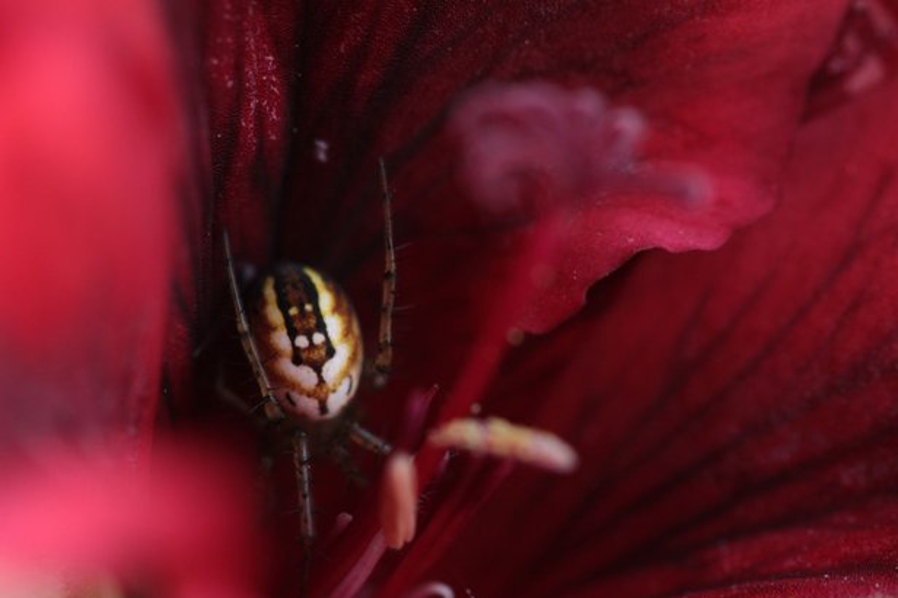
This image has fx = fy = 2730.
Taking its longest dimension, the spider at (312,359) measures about 0.4 in.
